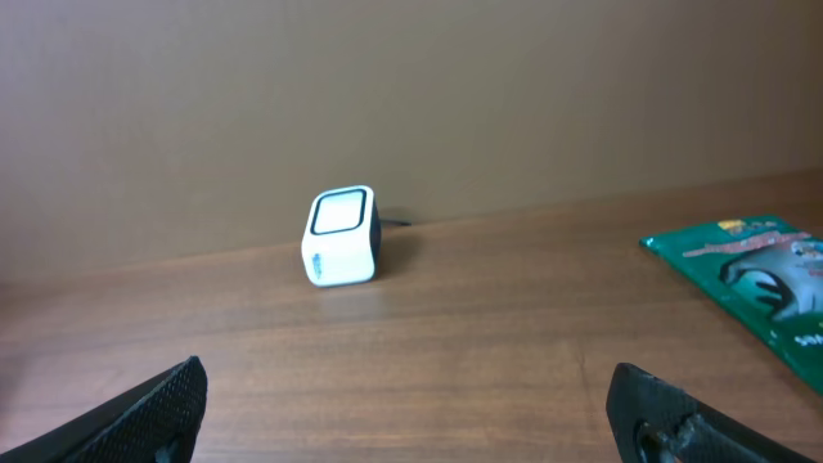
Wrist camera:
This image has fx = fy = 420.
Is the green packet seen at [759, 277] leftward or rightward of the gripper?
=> right
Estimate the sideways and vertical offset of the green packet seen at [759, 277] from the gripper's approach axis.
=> right 305 mm; down 115 mm
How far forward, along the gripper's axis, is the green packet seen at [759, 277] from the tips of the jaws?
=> 241 mm
